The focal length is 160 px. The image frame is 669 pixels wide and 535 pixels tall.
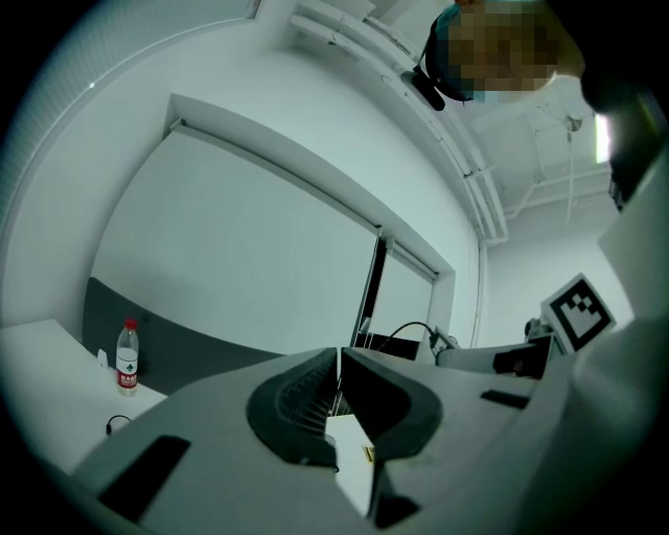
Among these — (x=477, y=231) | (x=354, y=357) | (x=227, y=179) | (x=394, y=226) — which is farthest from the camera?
(x=477, y=231)

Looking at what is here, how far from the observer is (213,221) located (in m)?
0.510

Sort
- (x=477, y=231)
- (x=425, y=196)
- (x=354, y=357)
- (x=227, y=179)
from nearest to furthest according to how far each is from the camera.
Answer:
(x=354, y=357), (x=227, y=179), (x=425, y=196), (x=477, y=231)

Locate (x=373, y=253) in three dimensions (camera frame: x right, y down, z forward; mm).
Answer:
(222, -86, 900)

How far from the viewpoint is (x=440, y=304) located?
1.195 m

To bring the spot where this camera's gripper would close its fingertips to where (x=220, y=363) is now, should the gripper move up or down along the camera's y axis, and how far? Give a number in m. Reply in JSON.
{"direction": "down", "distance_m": 0.210}

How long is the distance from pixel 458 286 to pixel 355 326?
43.18 inches

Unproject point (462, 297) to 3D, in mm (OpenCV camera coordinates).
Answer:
(1228, 284, 1270)

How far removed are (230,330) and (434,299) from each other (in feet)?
4.867

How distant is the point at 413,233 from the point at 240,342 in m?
1.069

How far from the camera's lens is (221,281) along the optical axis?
0.511m

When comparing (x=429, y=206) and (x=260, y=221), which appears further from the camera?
(x=429, y=206)

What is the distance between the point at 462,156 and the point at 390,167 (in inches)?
39.25

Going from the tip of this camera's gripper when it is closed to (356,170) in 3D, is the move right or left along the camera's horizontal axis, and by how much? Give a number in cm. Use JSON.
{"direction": "right", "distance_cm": 9.6}

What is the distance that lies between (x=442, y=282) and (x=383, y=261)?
0.703 meters

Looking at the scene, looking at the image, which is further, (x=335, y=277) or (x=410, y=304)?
(x=410, y=304)

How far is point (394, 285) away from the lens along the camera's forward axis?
1041 mm

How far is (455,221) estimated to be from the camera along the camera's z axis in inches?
52.93

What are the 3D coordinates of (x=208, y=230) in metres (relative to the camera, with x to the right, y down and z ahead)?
(-0.487, -0.145, 0.498)

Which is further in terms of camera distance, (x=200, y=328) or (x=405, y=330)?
(x=405, y=330)

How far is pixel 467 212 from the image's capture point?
1.655 m

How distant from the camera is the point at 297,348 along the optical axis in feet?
2.070

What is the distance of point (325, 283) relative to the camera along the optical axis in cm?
72.8

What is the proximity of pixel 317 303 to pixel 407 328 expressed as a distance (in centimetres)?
78.5

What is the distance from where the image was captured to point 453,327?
3.643 ft

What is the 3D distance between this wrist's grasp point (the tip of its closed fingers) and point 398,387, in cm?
5.8

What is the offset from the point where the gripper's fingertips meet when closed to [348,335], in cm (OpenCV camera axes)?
(5.8, 29.6, 65.8)
